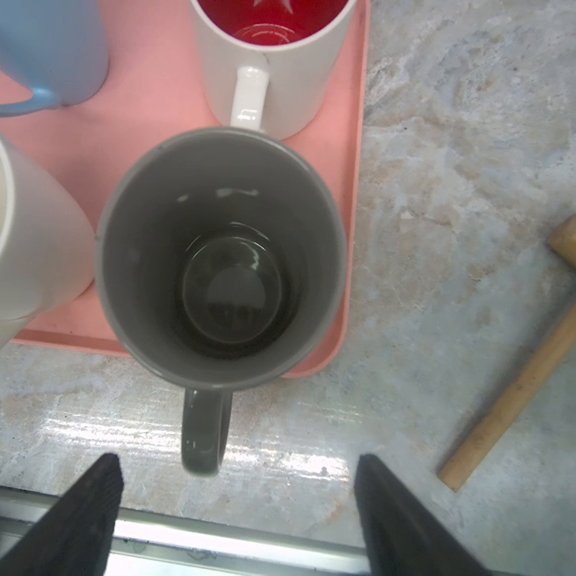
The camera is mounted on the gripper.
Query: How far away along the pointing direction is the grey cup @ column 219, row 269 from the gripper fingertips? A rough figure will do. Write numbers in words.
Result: one hundred thirty-four millimetres
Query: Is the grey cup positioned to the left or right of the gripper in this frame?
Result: left
